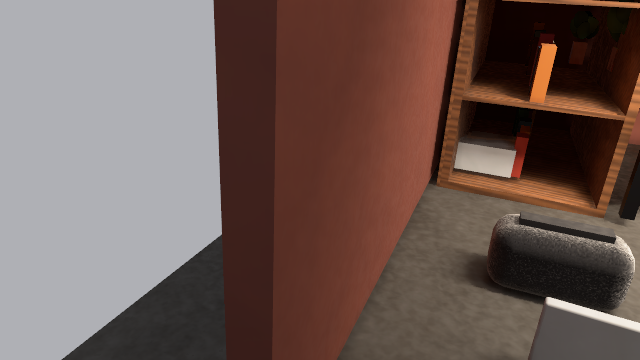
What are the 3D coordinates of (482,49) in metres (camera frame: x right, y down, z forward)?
(1.345, -1.080, 3.803)

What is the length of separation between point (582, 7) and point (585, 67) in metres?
0.528

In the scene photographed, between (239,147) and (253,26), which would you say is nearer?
(253,26)

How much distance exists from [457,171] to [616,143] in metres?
0.961

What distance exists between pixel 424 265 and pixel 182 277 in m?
1.114

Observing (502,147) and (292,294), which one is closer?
(292,294)

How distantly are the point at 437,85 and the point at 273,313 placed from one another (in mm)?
2025

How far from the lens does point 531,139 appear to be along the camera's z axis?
4069 mm

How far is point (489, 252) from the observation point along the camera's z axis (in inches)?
80.64

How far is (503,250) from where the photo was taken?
1.949 meters

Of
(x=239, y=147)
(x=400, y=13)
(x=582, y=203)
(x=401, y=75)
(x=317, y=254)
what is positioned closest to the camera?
(x=239, y=147)

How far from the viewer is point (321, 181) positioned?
1.097 metres

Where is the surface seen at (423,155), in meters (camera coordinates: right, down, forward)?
(0.601, -0.142, 2.668)

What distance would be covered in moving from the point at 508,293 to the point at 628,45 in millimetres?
1868

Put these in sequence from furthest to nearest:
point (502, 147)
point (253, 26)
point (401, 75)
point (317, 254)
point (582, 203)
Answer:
point (502, 147), point (582, 203), point (401, 75), point (317, 254), point (253, 26)

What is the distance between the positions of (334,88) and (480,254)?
1.584m

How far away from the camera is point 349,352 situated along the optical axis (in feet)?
5.384

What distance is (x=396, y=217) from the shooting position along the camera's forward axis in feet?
7.230

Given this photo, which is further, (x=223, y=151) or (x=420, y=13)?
(x=420, y=13)

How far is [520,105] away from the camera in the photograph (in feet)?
8.954

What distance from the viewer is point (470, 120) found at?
416.4 centimetres

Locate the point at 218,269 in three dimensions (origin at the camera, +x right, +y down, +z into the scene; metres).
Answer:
(-0.458, 0.404, 2.074)

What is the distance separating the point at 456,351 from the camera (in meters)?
1.673
